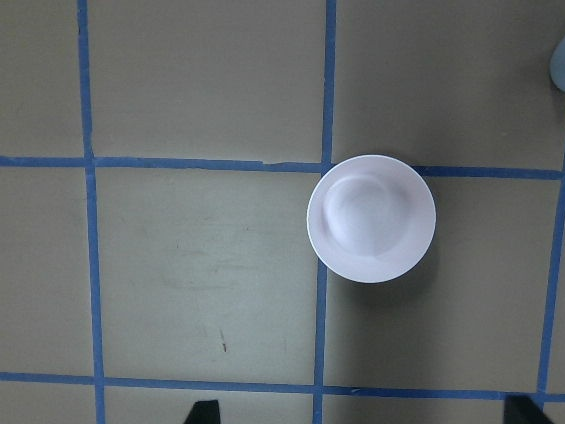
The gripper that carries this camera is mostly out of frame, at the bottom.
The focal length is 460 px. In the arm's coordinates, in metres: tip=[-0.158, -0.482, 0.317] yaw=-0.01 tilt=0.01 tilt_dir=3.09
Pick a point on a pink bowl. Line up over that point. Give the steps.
Pink bowl: at (370, 219)
Spot straight below the gripper: (342, 269)
Gap right in the picture ≈ 0.031 m
Gap up in the picture ≈ 0.044 m
Picture right, in the arm's axes = (cos(yaw), sin(yaw)) = (cos(-0.01), sin(-0.01)) = (1.000, -0.010)
Picture up, in the arm's axes = (-sin(yaw), cos(yaw)) = (0.010, 1.000)
Move = gap right · picture right + gap up · picture up = 0.031 · (1.000, -0.010) + 0.044 · (0.010, 1.000) = (0.031, 0.044) m
Target = tip + move = (-0.158, -0.482) + (0.031, 0.044) = (-0.127, -0.438) m
Length of the move = √(0.031² + 0.044²) = 0.054 m
Lined up to begin with (within 0.02 m)? 0.054 ≥ 0.02, so no
